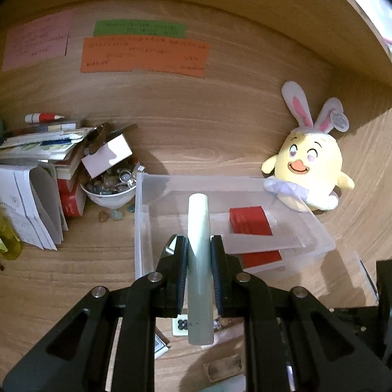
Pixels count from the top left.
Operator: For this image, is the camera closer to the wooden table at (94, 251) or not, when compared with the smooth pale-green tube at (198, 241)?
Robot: no
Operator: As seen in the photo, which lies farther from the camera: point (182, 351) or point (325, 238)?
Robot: point (325, 238)
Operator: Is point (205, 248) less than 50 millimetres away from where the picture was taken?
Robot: no
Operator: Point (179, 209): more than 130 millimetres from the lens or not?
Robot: yes
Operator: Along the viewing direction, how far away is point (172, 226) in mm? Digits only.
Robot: 288
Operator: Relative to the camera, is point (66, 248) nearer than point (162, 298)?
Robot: no
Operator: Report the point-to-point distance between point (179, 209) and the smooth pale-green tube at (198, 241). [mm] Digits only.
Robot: 192
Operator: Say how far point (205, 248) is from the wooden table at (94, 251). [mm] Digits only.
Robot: 190
